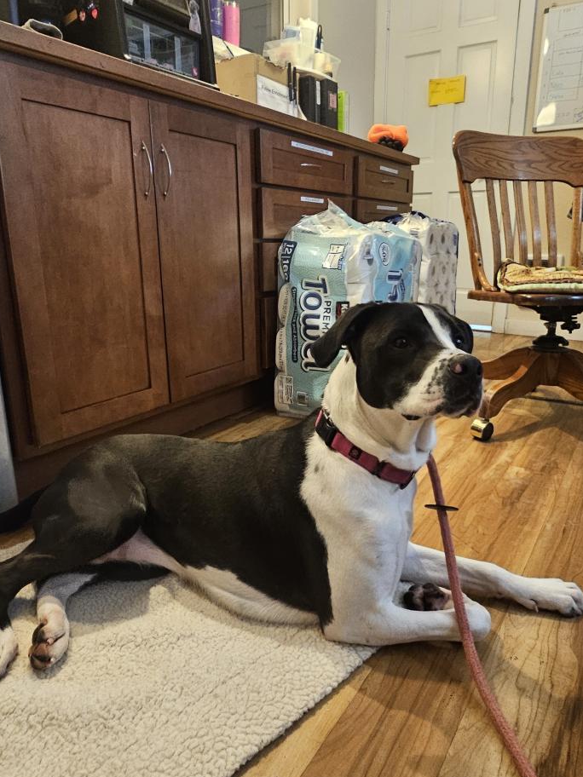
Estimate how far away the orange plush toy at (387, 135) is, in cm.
339.1
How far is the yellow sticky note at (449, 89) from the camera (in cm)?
442.2
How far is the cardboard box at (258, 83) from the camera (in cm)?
261.7
